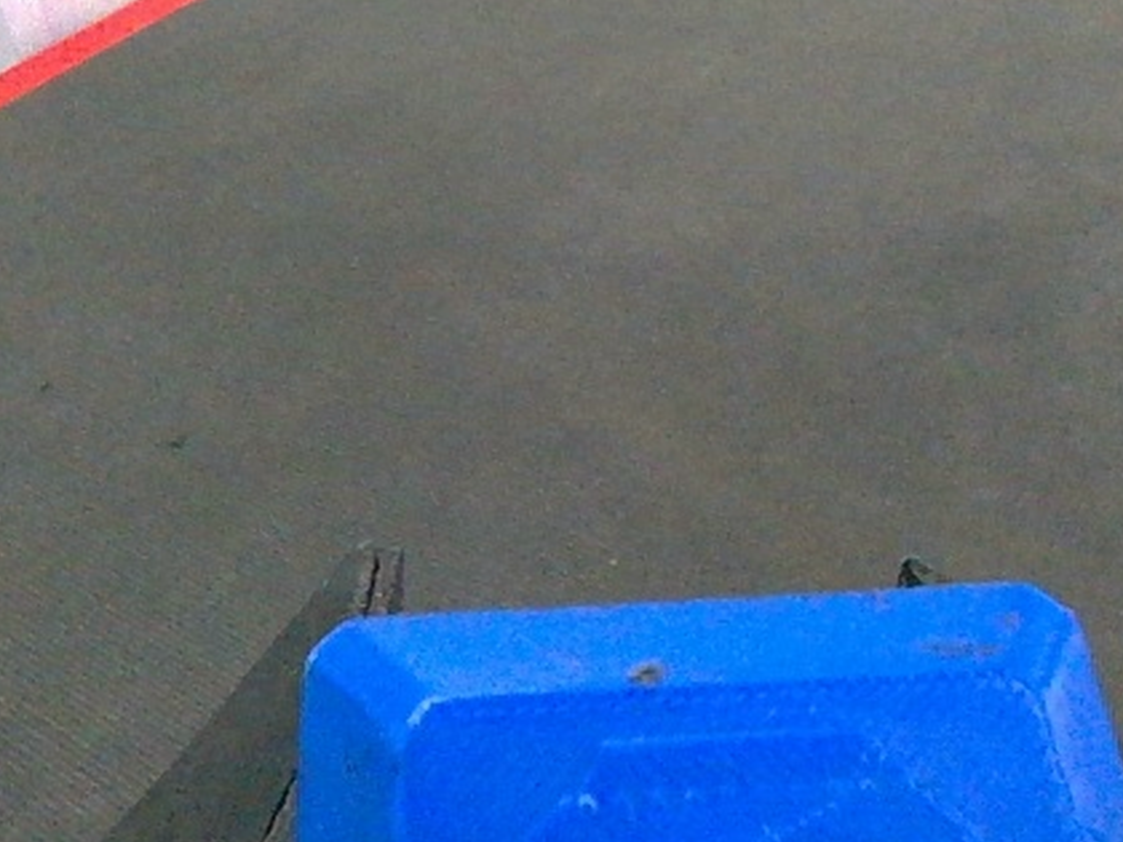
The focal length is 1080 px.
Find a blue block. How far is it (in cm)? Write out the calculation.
Pixel: (894, 760)
Edge pixels: (300, 759), (1118, 759)
Span in the image = 1118 - 300 = 818 px
True span ≈ 4.7 cm
Depth = focal length × true span / span in the image = 1080 × 4.7 / 818 = 6.2 cm
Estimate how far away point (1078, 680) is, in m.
0.064
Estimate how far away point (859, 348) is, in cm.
43.1
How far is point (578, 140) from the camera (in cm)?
56.4
